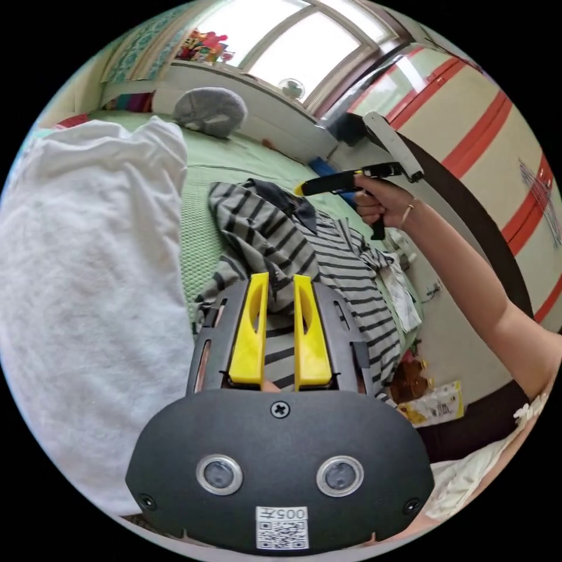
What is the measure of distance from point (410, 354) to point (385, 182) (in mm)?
1183

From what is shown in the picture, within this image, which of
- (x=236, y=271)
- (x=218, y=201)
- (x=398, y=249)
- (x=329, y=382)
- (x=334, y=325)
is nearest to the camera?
(x=329, y=382)

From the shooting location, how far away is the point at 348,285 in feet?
1.232

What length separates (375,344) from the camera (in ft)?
1.033

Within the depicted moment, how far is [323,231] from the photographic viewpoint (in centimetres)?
47.8

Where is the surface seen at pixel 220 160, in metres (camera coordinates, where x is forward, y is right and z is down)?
(0.423, -0.205, -0.409)

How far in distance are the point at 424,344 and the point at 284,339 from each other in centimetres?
127.3

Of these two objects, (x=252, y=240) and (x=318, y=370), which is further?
(x=252, y=240)

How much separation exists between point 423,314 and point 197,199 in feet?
4.528

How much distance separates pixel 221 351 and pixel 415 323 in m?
0.804

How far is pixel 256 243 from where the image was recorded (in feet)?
0.773

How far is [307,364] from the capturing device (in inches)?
2.66

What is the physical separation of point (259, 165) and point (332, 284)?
0.614 metres

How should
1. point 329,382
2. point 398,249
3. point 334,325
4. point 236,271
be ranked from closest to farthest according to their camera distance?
point 329,382, point 334,325, point 236,271, point 398,249

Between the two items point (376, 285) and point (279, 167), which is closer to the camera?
point (376, 285)

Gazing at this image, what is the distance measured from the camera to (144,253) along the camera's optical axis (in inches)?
3.62

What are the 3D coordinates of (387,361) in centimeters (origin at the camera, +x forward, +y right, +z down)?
(30.9, 23.9, 17.3)

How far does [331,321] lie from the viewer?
3.41 inches

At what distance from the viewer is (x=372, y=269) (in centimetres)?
47.8

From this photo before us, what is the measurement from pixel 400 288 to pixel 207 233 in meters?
0.687

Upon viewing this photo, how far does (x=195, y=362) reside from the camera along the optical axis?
0.213 ft

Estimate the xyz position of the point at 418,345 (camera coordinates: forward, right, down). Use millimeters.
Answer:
(920, 996, 437)
